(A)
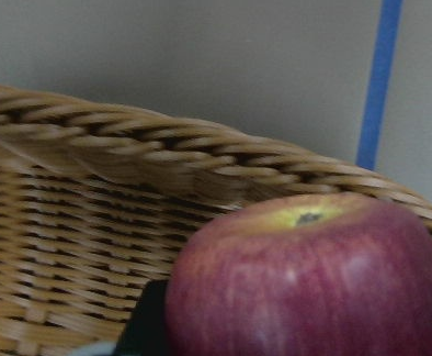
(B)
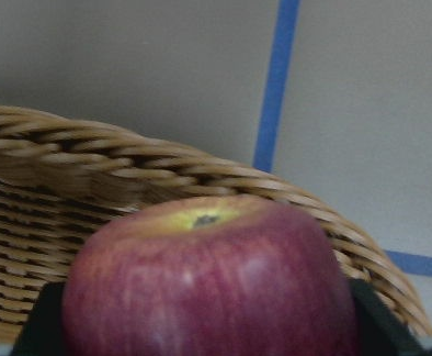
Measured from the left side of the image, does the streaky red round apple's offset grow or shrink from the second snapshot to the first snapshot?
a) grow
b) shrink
a) grow
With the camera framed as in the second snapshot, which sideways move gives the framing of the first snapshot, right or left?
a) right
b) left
b) left
